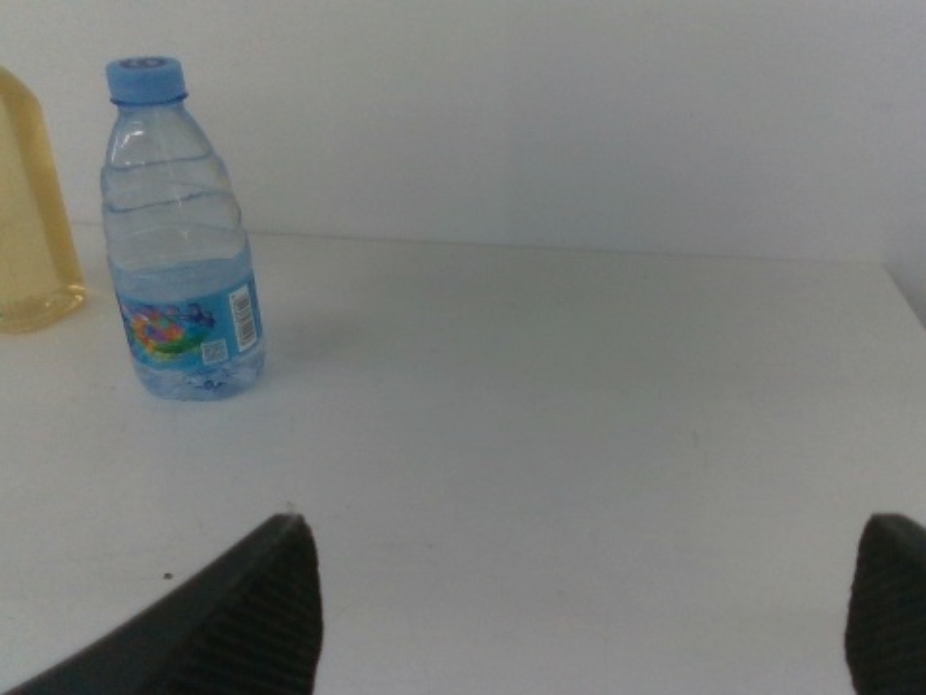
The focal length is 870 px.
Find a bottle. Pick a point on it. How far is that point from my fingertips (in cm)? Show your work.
Where the fingertips would meet: pixel (581, 587), depth ≈ 11.9 cm
Bottle: pixel (178, 240), depth ≈ 40.5 cm
Ahead = object depth - fingertip depth = 40.5 - 11.9 = 28.6 cm
Right of the fingertips ≈ -16.9 cm
Down from the fingertips ≈ -8.4 cm
Distance = √(ahead² + right² + down²) = √(28.6² + (-16.9)² + (-8.4)²) = 34.3 cm
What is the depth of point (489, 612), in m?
0.326
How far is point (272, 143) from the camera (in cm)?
60.7
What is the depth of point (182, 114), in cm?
39.6
